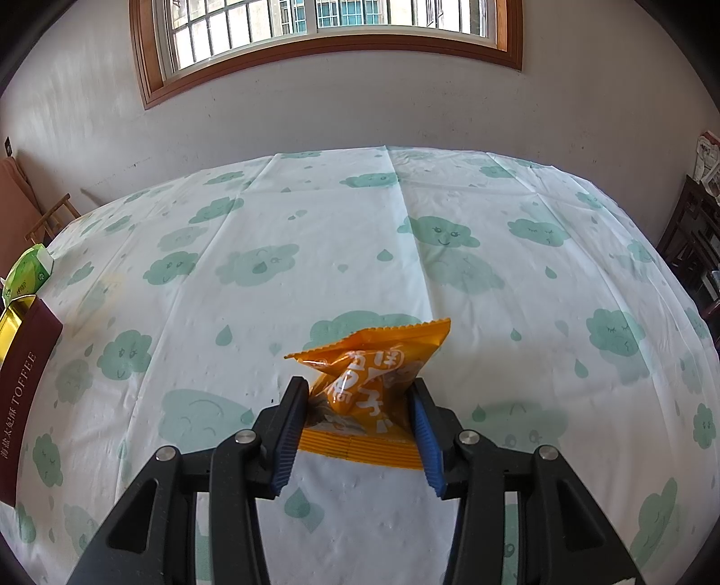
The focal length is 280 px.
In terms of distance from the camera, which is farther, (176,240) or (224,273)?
(176,240)

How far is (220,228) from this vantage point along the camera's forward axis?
9.44 inches

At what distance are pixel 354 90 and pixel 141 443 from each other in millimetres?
1070

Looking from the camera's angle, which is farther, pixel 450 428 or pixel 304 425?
pixel 304 425

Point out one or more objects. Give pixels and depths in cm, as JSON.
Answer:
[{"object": "orange snack bag", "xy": [373, 383], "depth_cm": 9.9}]

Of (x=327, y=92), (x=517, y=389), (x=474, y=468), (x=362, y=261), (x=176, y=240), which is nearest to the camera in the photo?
(x=474, y=468)

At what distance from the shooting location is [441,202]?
0.244 meters

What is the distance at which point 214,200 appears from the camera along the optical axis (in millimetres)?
290

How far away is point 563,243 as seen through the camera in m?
0.201

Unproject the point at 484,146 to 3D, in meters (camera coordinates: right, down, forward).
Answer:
(0.507, -0.645, 0.857)

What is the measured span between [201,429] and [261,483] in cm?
7.9

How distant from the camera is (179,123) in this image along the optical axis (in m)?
0.792

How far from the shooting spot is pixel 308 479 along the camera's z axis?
10.3 cm

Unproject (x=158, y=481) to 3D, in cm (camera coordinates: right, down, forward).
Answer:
(-5.2, 4.6, 4.9)

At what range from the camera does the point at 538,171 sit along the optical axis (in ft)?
1.071

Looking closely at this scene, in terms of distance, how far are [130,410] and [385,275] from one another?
190mm

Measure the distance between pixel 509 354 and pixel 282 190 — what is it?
27.4 centimetres

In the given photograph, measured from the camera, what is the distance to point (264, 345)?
0.149m
